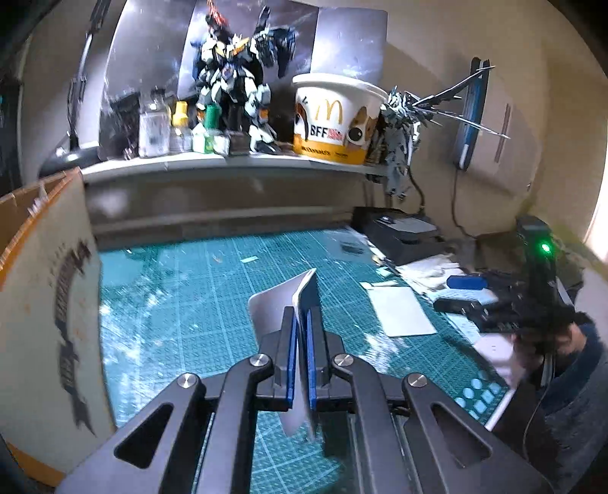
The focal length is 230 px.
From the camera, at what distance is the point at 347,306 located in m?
0.29

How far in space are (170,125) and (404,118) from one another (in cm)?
41.4

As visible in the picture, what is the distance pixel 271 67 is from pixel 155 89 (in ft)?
0.66

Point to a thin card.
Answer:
[283, 308]

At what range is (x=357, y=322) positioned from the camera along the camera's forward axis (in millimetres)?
271

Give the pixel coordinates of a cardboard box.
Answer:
[42,304]

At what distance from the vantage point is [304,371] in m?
0.10

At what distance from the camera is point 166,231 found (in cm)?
36.6

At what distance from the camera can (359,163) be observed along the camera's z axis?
14.93 inches

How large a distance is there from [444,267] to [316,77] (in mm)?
417

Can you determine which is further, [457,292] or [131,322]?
[457,292]

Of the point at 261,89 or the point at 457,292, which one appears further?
the point at 457,292

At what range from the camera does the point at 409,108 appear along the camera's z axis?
345mm

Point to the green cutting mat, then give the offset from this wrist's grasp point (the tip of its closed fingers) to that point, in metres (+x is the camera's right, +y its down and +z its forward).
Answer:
(182,304), offset (-0.143, 0.024, 0.118)

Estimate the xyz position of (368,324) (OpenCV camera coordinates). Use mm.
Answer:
(78, 84, 270)

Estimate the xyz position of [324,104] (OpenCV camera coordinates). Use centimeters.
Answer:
(3.2, -23.1, 30.6)

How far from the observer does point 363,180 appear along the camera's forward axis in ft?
1.83

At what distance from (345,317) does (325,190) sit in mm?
330

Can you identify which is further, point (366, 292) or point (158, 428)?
point (366, 292)

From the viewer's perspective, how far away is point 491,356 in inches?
9.01
